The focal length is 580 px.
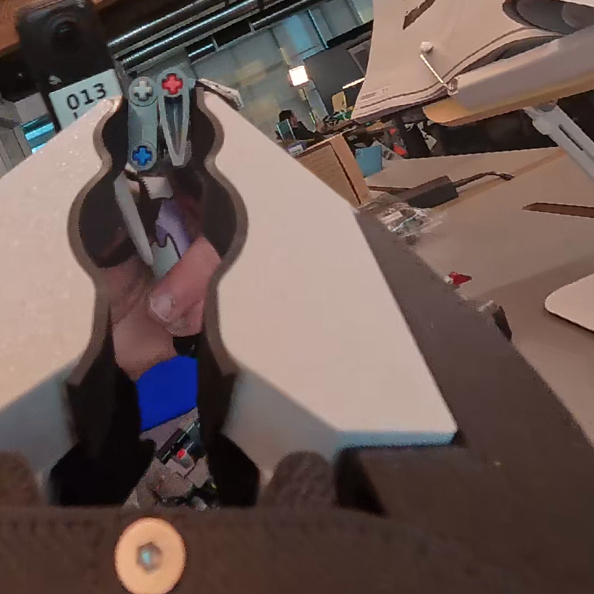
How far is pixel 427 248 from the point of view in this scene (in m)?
0.760

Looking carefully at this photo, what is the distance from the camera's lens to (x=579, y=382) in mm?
401

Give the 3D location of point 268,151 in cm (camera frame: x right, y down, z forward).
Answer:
(-0.6, -2.9, 10.8)

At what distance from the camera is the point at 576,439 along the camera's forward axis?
0.077m

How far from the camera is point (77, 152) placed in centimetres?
9.8

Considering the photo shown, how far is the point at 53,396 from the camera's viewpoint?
0.068m

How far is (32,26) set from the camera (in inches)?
10.26

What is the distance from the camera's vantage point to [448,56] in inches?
17.80

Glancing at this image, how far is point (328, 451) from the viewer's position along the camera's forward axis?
2.81 inches

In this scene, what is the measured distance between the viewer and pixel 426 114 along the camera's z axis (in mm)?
483
